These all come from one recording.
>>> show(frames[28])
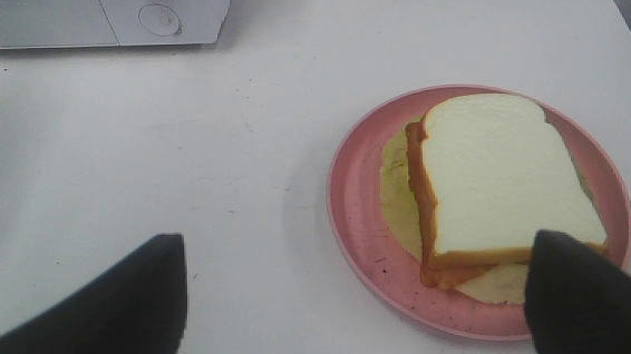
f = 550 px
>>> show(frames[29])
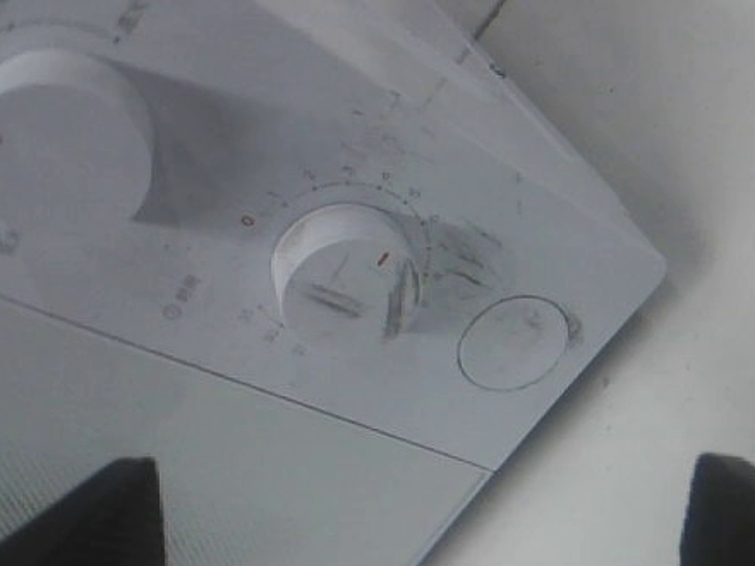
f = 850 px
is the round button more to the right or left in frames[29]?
right
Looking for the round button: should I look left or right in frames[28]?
left
